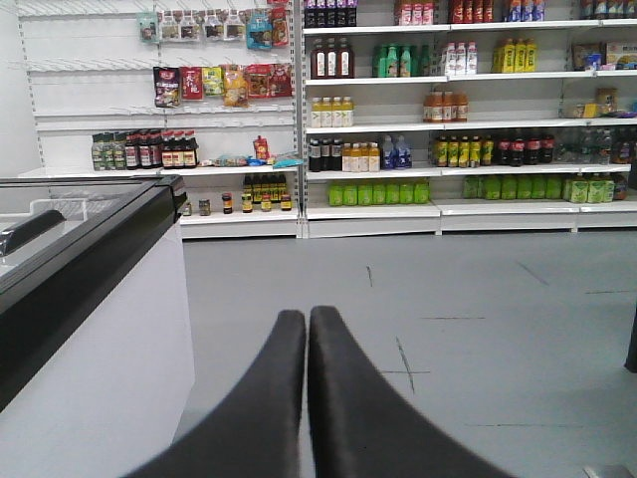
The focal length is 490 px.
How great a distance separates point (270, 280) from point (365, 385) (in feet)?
8.52

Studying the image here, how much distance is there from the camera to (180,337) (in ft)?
3.58

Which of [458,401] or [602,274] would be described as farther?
[602,274]

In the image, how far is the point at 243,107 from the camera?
3472mm

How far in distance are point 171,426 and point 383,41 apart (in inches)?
113.97

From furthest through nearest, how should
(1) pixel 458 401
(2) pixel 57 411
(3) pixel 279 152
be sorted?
(3) pixel 279 152 → (1) pixel 458 401 → (2) pixel 57 411

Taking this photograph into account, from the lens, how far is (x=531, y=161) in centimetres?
337.6

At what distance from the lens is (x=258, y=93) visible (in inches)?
135.37

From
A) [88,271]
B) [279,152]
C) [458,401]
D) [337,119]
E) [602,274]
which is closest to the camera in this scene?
[88,271]

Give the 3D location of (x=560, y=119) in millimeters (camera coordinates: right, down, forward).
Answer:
(1718, -667, 3302)

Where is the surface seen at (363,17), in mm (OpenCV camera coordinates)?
(398, -1327, 3255)

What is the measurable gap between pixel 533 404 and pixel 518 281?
1045 millimetres

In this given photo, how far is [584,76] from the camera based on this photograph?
318.0 cm

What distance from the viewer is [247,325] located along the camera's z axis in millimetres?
2175

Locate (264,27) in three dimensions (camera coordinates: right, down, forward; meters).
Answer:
(-0.262, -1.284, 3.314)

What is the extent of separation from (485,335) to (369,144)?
1615 millimetres

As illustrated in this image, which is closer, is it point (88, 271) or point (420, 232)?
point (88, 271)

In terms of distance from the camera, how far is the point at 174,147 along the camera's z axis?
328.1 centimetres

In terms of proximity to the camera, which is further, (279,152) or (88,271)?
(279,152)

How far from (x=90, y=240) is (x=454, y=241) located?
2.80 meters

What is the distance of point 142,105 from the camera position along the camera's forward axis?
11.347ft

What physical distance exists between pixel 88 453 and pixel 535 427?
1.34m

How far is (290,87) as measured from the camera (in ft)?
11.27
